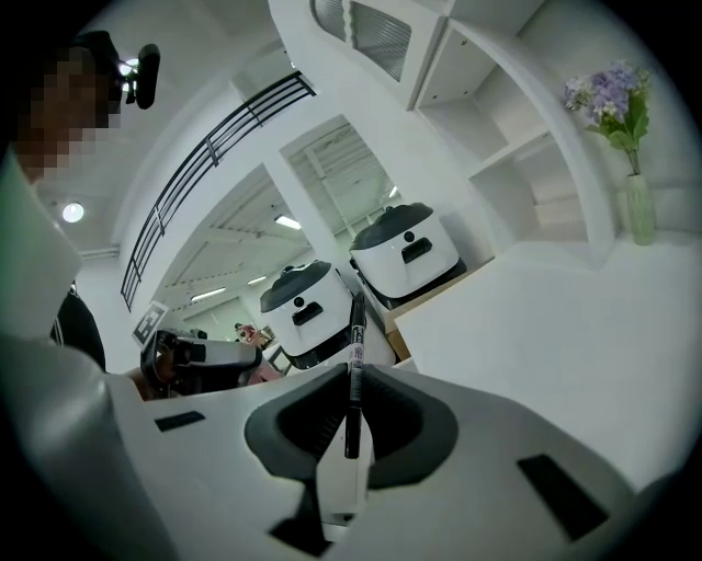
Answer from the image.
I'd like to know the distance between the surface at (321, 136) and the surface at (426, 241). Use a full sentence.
The surface at (321, 136) and the surface at (426, 241) are 1.85 m apart.
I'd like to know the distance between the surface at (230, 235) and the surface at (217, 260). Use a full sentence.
The surface at (230, 235) and the surface at (217, 260) are 1.07 m apart.
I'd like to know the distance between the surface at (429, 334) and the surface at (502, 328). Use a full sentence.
The surface at (429, 334) and the surface at (502, 328) are 0.14 m apart.
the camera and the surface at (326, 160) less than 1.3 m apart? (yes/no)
No
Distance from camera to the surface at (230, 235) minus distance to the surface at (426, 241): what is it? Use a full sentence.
The surface at (230, 235) is farther from the camera than the surface at (426, 241) by 1.77 m.
